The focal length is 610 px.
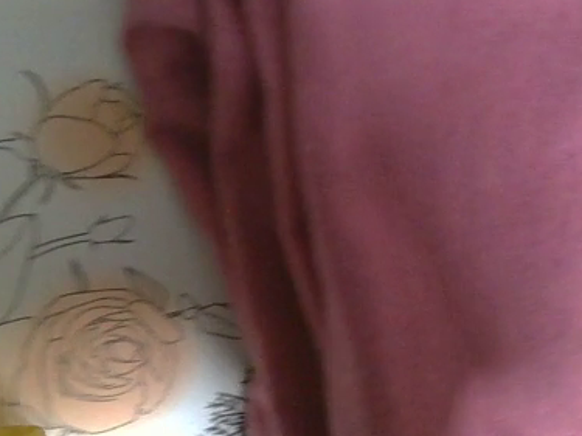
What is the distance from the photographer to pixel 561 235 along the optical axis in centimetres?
11.2

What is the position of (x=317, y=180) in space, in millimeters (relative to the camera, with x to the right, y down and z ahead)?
(5, -6, 105)

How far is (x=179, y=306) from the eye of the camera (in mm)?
115

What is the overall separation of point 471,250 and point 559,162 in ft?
0.083

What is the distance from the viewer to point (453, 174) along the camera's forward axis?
10.8 centimetres

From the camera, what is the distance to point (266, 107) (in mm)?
107

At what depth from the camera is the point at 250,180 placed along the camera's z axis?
11.0 centimetres

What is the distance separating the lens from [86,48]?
0.349ft

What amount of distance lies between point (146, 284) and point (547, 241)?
75mm

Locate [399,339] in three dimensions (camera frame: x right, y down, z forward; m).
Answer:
(0.020, 0.022, 0.107)

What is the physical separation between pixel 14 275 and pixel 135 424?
0.035 meters

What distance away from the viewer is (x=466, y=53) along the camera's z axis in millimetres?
109

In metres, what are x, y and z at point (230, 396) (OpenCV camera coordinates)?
(-0.012, 0.036, 0.121)

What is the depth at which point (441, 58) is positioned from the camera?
108 mm

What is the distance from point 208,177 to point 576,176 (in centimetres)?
7.1

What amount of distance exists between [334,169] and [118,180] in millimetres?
38

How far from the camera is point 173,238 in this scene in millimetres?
114

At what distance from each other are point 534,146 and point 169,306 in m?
0.075
